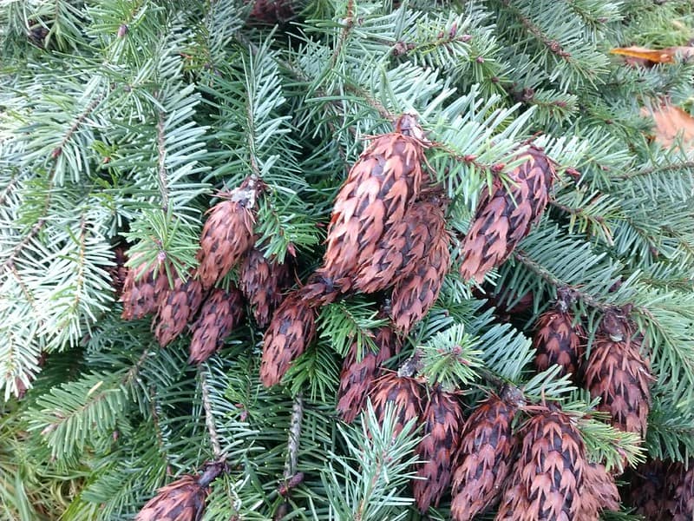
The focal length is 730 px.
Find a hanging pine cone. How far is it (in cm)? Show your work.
Pixel: (374, 200)
Endpoints: (330, 280), (415, 118)
Span in the image = √((415 - 330)² + (280 - 118)²) = 183 px
Real span ≈ 7.2 cm
Distance = focal length × real span / span in the image = 730 × 7.2 / 183 = 28.7 cm
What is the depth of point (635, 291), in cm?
38.5
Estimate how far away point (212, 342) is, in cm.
37.9
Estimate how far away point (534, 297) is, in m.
0.414
